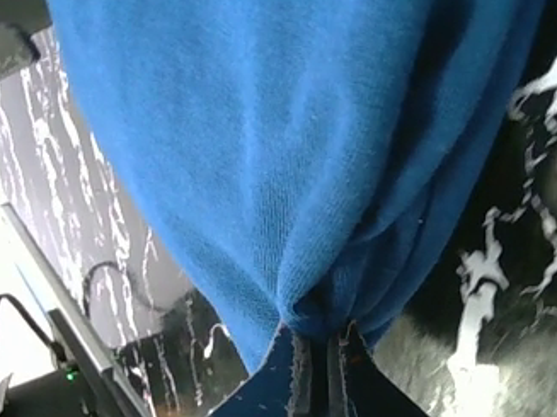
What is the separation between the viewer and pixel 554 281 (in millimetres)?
122

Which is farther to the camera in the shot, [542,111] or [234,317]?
[234,317]

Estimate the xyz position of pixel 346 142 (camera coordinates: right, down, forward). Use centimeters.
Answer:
(1.1, -1.1, 10.8)

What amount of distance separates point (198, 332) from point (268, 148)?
0.661 ft

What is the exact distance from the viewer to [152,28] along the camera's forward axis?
0.15 metres

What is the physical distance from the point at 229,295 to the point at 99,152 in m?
0.23

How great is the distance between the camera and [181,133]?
0.481 ft

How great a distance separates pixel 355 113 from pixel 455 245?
53mm

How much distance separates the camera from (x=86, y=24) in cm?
16.6

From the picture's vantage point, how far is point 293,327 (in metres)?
0.13

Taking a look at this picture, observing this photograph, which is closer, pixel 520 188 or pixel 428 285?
pixel 520 188

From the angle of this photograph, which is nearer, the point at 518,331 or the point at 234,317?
the point at 518,331

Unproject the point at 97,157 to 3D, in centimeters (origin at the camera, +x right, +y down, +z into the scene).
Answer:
(-9.7, -2.7, 37.2)

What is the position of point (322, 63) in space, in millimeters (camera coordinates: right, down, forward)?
(7, -23, 109)

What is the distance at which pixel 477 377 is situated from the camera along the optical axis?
148 mm

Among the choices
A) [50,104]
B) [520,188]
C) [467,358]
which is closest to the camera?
[520,188]

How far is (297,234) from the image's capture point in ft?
0.39

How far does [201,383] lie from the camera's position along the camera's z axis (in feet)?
1.07

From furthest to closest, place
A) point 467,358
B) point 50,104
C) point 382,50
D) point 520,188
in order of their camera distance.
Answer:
point 50,104 → point 467,358 → point 520,188 → point 382,50

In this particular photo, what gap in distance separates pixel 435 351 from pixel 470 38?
0.280ft

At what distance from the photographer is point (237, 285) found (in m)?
0.15

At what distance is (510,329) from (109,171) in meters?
0.27

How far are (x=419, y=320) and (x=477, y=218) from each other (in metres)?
0.04
